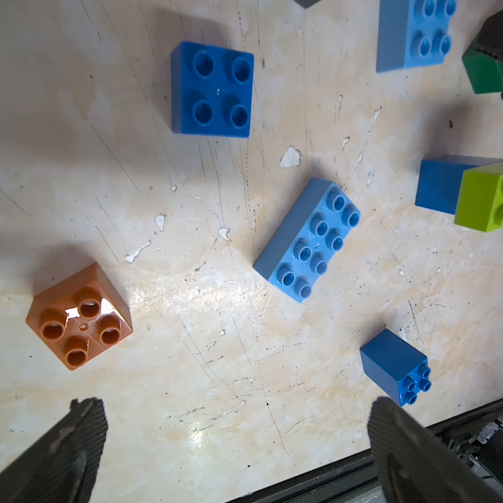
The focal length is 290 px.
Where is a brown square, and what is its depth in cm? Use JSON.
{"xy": [80, 317], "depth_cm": 12.6}
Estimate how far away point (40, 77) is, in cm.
11.1
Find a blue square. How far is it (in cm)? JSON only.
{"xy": [211, 71], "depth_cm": 11.3}
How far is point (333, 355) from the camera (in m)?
0.239
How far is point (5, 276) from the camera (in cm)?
12.7
